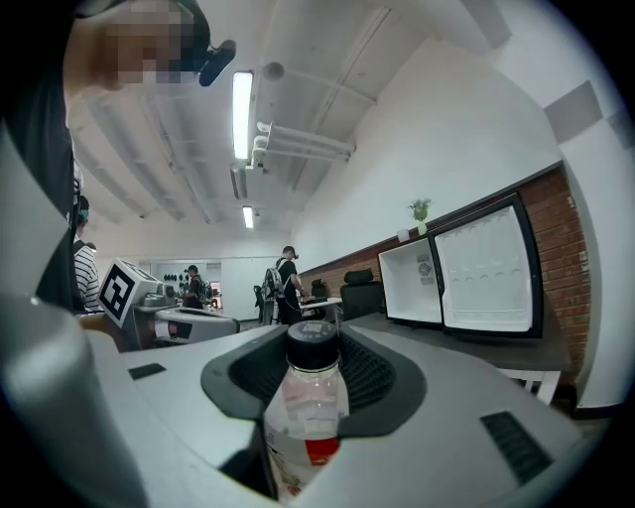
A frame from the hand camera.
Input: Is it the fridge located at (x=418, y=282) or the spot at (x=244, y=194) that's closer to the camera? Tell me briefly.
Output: It looks like the fridge located at (x=418, y=282) is nearer.
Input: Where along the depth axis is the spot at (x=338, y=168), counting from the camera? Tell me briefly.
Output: That's 2.31m.
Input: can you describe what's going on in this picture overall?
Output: it's a wide fisheye view of a large white room with ceiling lights and exposed pipes, seen from a gripper with a bottle between its dark jaws. a few people are standing around in the background, and one person is very close on the left with their face blurred out. on the right there's an open white container with a dark frame on a counter, against a brick and white wall.
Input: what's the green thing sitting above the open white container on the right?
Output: a small plant
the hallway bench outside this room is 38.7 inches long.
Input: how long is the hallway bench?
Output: 38.7 inches
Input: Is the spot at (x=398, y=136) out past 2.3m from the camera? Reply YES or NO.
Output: NO
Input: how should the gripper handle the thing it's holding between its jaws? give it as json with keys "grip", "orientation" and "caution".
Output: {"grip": "hold it firmly around the sides without crushing it", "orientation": "keep the cap pointing up", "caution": "move slowly so it doesn't slip or spill"}
